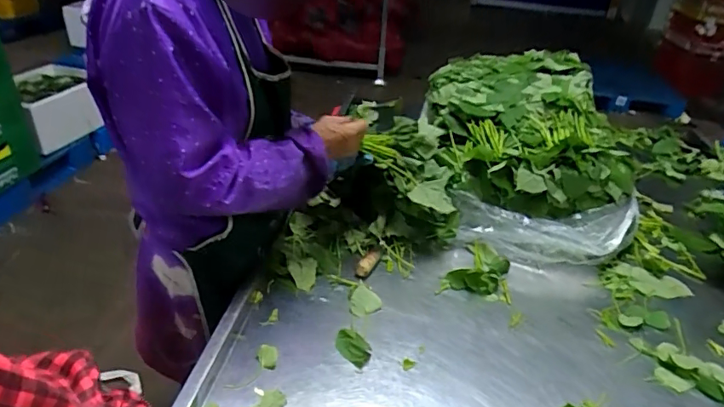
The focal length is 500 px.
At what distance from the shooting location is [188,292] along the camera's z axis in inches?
34.97

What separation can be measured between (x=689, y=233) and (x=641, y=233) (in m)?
0.12

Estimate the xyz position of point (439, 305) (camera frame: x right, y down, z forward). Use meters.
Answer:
(0.135, 0.178, 0.868)

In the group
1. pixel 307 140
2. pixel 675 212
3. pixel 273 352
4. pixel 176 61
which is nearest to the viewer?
pixel 176 61

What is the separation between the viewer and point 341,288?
882 millimetres

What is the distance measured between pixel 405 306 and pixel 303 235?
26.7 centimetres

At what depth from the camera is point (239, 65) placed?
804 millimetres

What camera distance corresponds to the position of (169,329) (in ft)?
3.01

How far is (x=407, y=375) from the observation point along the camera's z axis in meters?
0.74

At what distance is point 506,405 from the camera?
70.8 centimetres

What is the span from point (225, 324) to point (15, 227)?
6.602ft

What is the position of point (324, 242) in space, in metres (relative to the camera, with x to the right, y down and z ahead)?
(-0.077, 0.079, 1.005)

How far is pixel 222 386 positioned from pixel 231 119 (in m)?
0.42

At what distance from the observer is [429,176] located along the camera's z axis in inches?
38.87

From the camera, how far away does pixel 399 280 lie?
92.7cm

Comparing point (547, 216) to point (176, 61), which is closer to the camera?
point (176, 61)

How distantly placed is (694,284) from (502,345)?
18.49 inches

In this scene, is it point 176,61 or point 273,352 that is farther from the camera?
point 273,352

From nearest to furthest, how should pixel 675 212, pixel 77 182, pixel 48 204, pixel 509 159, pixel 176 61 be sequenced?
1. pixel 176 61
2. pixel 509 159
3. pixel 675 212
4. pixel 48 204
5. pixel 77 182

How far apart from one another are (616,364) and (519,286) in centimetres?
25.3

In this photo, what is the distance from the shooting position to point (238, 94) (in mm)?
771

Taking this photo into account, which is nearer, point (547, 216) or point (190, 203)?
point (190, 203)

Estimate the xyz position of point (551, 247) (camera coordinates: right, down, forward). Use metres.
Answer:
(0.376, 0.087, 0.983)
